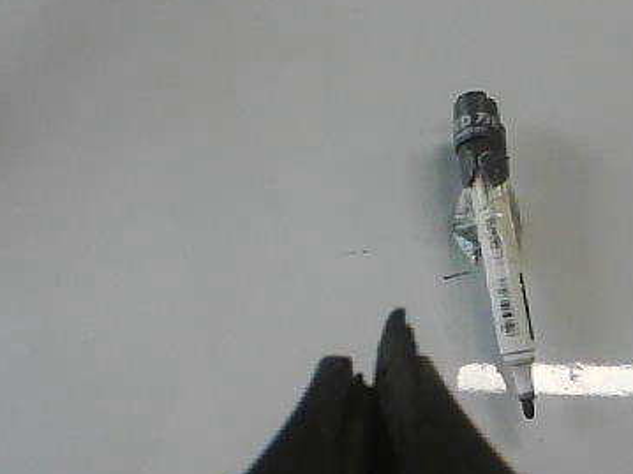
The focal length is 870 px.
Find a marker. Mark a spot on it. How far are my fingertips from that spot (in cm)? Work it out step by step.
Where the fingertips would meet: at (375, 470), depth ≈ 11.6 cm
Marker: at (476, 127), depth ≈ 36.1 cm
Forward = object depth − fingertip depth = 36.1 − 11.6 = 24.5 cm
Right of the fingertips ≈ 4.1 cm
Down from the fingertips ≈ -7.3 cm
Total distance = √(forward² + right² + down²) = √(24.5² + 4.1² + (-7.3)²) = 25.9 cm
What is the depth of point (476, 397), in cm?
36.6
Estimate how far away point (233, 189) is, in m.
0.387
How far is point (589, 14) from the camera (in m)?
0.406
